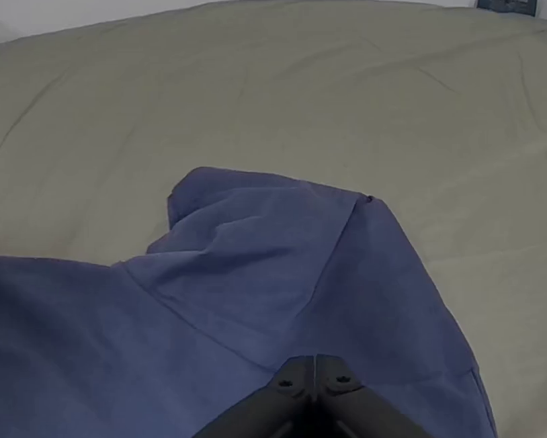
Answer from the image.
nearer to lens (point column 91, row 102 / point column 500, row 161): point column 500, row 161
more remote of point column 348, row 136 and point column 312, row 84: point column 312, row 84
point column 488, row 197 observed depth: 11 inches
distance camera to point column 127, row 241: 11 inches
